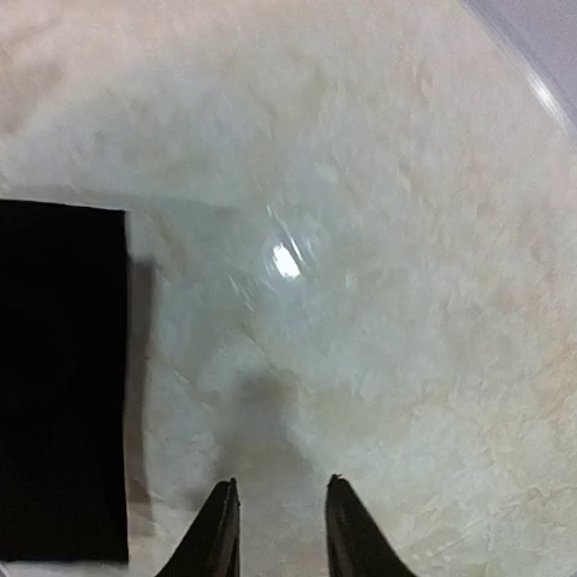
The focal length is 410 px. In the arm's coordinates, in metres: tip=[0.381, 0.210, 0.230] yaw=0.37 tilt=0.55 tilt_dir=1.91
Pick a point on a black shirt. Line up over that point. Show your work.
Black shirt: pixel (5, 373)
Spot straight below the gripper: (275, 392)
Offset right in the picture ≈ -0.221 m
Offset up in the picture ≈ 0.010 m
Picture right, in the arm's axes = (cos(yaw), sin(yaw)) = (cos(0.37), sin(0.37)) = (0.932, 0.362)
Picture up, in the arm's axes = (-sin(yaw), cos(yaw)) = (-0.362, 0.932)
Move = offset right · picture right + offset up · picture up = -0.221 · (0.932, 0.362) + 0.010 · (-0.362, 0.932) = (-0.210, -0.071) m
Target = tip + move = (0.381, 0.210) + (-0.210, -0.071) = (0.171, 0.139) m
Distance to move = √((-0.210)² + (-0.071)²) = 0.222 m
Already lined up (within 0.02 m)? 0.222 ≥ 0.02, so no
